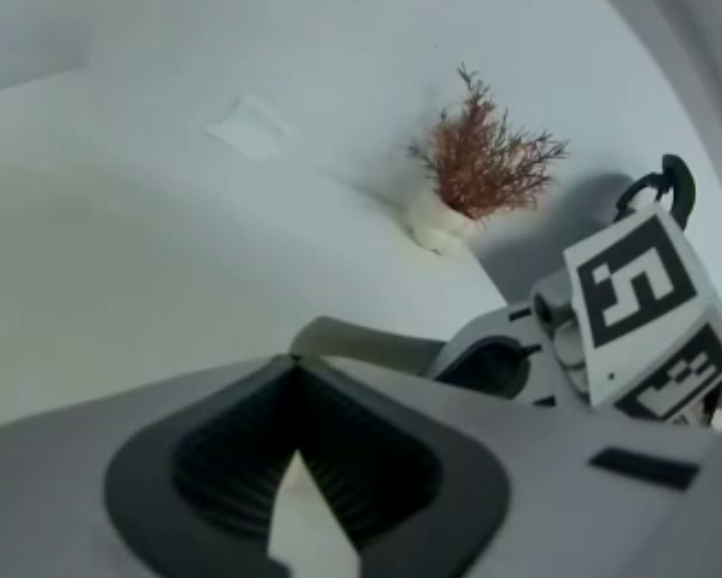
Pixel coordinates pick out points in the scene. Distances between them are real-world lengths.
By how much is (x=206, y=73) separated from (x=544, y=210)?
0.744 meters

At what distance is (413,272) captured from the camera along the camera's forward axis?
0.472 meters

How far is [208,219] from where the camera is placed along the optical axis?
0.977 feet

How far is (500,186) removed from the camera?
497mm

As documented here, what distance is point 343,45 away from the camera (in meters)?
0.414

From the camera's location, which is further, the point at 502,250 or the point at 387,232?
the point at 502,250

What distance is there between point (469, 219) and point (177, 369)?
0.471 meters

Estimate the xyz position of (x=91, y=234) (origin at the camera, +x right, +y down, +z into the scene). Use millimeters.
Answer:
(-201, -30, 201)

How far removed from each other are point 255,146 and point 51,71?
393 millimetres

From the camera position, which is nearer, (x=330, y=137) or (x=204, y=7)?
(x=204, y=7)

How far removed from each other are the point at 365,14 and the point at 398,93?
0.459ft

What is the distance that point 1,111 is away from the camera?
0.188m

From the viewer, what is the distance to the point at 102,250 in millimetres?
201

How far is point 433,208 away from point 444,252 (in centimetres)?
8.5

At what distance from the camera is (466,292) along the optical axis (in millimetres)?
521

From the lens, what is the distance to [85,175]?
0.227m

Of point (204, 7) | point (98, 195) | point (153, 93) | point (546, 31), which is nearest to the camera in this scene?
point (98, 195)

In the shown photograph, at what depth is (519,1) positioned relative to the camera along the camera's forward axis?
40.3 centimetres

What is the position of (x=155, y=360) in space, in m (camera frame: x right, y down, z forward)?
(-0.121, 0.049, 0.183)

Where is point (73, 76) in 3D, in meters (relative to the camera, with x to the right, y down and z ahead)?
(-0.421, -0.291, 0.308)

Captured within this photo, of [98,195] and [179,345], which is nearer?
[179,345]

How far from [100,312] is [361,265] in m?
0.284

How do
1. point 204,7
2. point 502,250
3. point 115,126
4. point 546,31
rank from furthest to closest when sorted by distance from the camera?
point 502,250 → point 546,31 → point 204,7 → point 115,126
